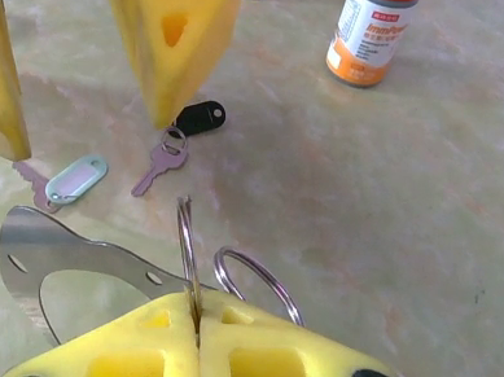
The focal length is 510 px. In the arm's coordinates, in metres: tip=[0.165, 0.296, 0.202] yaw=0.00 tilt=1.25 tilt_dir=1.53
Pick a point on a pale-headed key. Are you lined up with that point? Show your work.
Pale-headed key: pixel (70, 178)
Going straight down, the gripper lands: below the image
Offset right in the image: about -0.063 m
Offset up in the image: about 0.180 m
Image right, in the arm's axes = (cos(yaw), sin(yaw)) = (cos(0.00), sin(0.00)) = (1.000, 0.000)
Image up, in the arm's axes = (-sin(yaw), cos(yaw)) = (0.000, 1.000)
Move = offset right * image right + offset up * image up = -0.063 * (1.000, 0.000) + 0.180 * (0.000, 1.000) = (-0.063, 0.180) m
Target = tip + move = (0.165, 0.296) + (-0.063, 0.180) = (0.102, 0.476) m
Distance to move = sqrt((-0.063)^2 + 0.180^2) = 0.191 m
Lined up (within 0.02 m)? 0.191 >= 0.02, so no
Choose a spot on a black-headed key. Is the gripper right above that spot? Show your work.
Black-headed key: pixel (198, 118)
Going straight down, the gripper lands: below the image
Offset right in the image: about 0.025 m
Offset up in the image: about 0.238 m
Image right, in the arm's axes = (cos(yaw), sin(yaw)) = (cos(0.00), sin(0.00)) = (1.000, 0.000)
Image up, in the arm's axes = (-sin(yaw), cos(yaw)) = (0.000, 1.000)
Move = offset right * image right + offset up * image up = 0.025 * (1.000, 0.000) + 0.238 * (0.000, 1.000) = (0.025, 0.238) m
Target = tip + move = (0.165, 0.296) + (0.025, 0.238) = (0.190, 0.534) m
Distance to move = sqrt(0.025^2 + 0.238^2) = 0.239 m
Lined up (within 0.02 m)? 0.239 >= 0.02, so no
